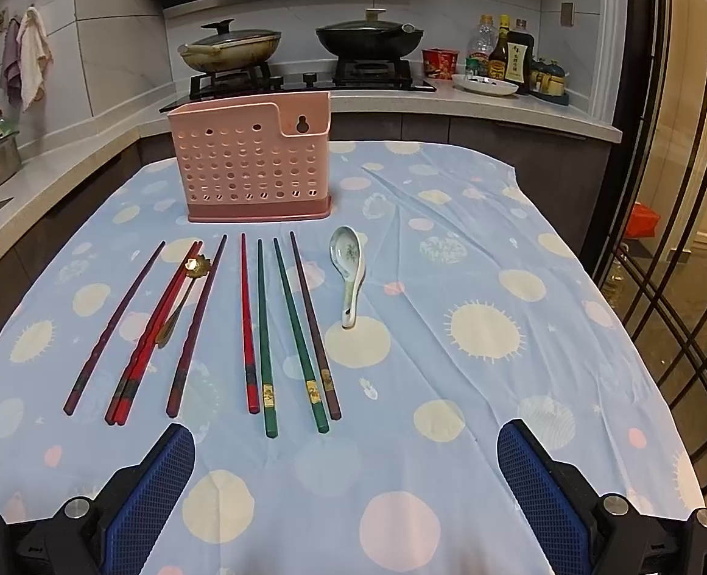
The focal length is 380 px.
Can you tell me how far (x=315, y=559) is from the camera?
163 mm

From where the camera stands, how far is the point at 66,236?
578 millimetres

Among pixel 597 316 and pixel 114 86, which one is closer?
pixel 597 316

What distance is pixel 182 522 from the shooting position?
0.568 feet

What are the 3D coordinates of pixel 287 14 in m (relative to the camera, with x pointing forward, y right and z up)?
(1.110, -0.232, 1.010)

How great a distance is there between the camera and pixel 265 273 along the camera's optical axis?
363mm

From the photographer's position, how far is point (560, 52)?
101.3 centimetres

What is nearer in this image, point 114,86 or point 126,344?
point 126,344

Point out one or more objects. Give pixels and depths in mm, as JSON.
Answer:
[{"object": "green sticks", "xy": [298, 333], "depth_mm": 297}]

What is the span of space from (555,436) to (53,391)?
0.402 meters

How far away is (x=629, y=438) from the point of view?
21.1cm

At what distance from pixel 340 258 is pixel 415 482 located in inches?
9.09

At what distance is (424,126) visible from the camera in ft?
2.834

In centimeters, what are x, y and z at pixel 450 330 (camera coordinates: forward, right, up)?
(30.2, 8.0, -3.4)

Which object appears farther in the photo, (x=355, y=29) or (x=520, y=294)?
(x=355, y=29)

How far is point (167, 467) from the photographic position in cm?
8.6

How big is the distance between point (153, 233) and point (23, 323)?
0.669 ft

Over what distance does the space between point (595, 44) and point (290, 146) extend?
43.07 inches
